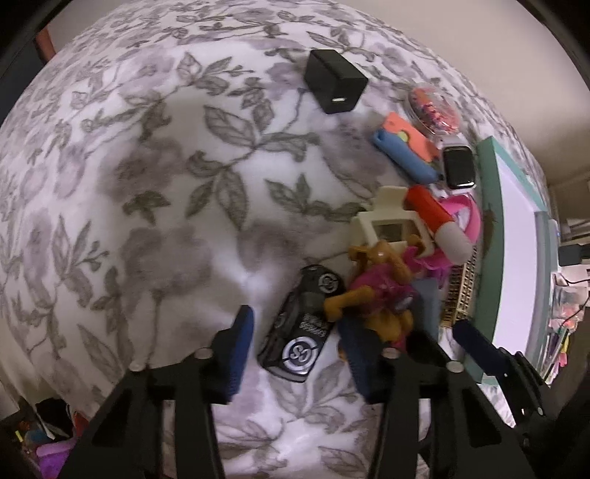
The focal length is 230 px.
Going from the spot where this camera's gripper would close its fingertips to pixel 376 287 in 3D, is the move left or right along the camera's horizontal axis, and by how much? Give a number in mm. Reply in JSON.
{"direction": "right", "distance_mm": 42}

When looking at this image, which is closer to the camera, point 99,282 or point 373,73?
point 99,282

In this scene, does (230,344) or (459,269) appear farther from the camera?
(459,269)

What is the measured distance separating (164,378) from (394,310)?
4.36 inches

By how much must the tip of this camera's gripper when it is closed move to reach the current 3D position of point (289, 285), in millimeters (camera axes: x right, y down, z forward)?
(-3, -15, 10)

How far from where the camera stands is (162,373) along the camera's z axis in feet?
0.220

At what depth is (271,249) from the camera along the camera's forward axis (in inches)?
5.57

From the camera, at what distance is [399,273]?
0.106 meters

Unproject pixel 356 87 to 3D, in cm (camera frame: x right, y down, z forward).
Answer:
(4.9, -13.0, 13.7)

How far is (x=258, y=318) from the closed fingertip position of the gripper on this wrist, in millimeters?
23

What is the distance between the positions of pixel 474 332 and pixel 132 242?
0.818 ft

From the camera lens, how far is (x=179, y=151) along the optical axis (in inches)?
5.41

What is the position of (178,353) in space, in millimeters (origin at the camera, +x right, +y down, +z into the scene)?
(-73, 63, 121)

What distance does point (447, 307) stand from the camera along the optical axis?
0.521 feet

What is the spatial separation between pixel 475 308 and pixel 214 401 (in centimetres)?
23.7

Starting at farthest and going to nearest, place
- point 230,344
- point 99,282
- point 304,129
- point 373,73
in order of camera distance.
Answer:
point 373,73
point 304,129
point 99,282
point 230,344

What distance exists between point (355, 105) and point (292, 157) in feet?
0.266

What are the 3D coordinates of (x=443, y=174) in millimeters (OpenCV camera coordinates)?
(124, -66, 150)

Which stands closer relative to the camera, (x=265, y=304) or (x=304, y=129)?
(x=265, y=304)

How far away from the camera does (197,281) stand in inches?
5.11

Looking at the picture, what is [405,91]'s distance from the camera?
192 millimetres

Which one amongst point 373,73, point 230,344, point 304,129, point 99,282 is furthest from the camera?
point 373,73

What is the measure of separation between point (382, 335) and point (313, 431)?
0.306ft

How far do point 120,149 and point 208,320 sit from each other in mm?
151

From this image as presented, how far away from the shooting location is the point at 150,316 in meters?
0.120

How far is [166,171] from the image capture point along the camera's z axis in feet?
0.439

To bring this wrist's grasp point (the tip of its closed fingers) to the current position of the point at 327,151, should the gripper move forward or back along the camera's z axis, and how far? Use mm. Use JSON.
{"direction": "forward", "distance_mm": 28}
